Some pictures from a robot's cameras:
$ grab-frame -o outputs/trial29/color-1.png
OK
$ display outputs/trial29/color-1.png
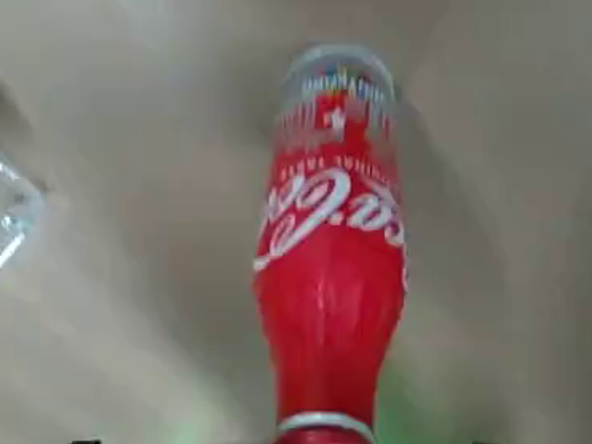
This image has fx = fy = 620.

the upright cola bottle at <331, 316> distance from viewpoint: 7.1 inches.
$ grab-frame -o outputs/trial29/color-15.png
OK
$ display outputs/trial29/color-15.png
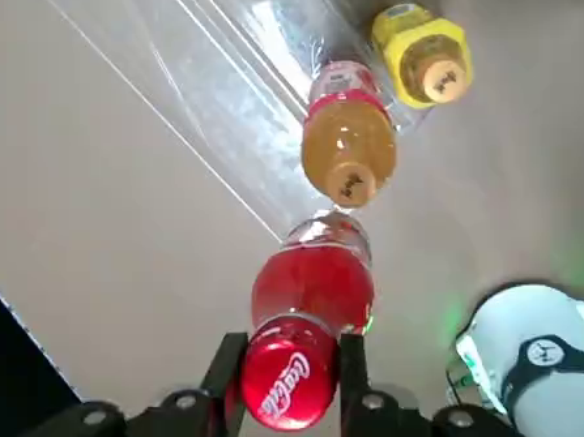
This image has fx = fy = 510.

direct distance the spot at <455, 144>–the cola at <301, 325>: 19.0 inches.
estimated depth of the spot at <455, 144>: 22.5 inches.
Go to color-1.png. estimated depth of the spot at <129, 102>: 11.7 inches.
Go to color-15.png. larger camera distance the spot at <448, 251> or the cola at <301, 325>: The spot at <448, 251>.
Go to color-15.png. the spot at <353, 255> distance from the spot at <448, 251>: 18.7 inches.
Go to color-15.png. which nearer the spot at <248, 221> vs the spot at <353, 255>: The spot at <353, 255>.
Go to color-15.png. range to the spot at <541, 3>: 19.4 inches.
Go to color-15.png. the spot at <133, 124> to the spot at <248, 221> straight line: 7.0 inches.
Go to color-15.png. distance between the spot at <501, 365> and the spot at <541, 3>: 16.2 inches.
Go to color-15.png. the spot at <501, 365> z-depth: 23.6 inches.
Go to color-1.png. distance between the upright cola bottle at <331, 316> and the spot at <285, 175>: 2.4 inches.
